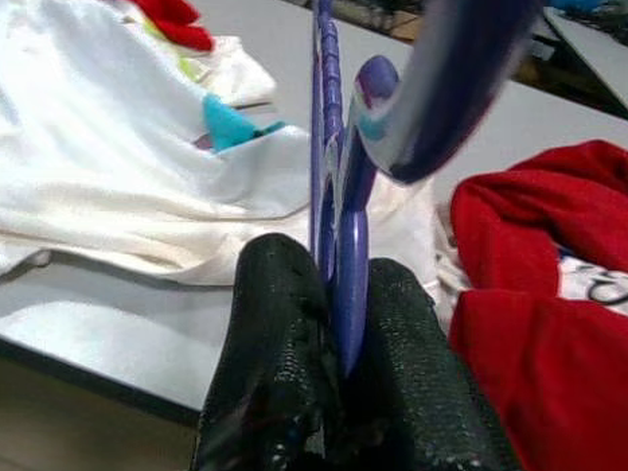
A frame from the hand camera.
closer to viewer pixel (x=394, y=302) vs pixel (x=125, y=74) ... Pixel (x=394, y=302).
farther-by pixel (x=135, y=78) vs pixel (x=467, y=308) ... 0.090 m.
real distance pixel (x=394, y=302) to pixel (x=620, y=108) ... 0.982 m.
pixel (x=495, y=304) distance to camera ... 0.280 m.
